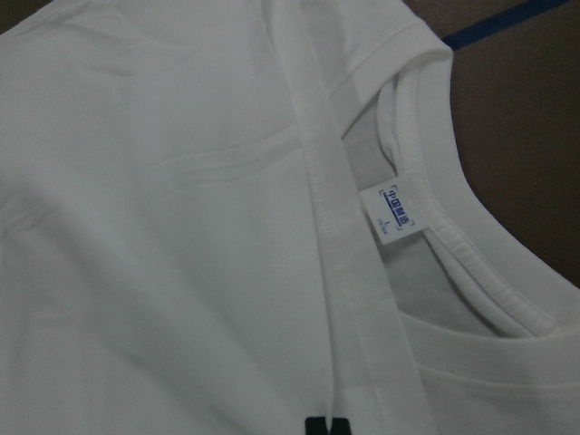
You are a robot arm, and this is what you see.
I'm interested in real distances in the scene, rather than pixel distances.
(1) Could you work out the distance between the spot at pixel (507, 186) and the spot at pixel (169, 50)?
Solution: 231 mm.
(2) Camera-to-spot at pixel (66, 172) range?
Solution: 297 mm.
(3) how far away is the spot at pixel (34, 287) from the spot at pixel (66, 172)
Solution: 82 mm.
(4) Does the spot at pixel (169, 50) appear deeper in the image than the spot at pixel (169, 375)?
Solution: Yes.
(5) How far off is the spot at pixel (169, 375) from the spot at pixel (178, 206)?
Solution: 99 mm.
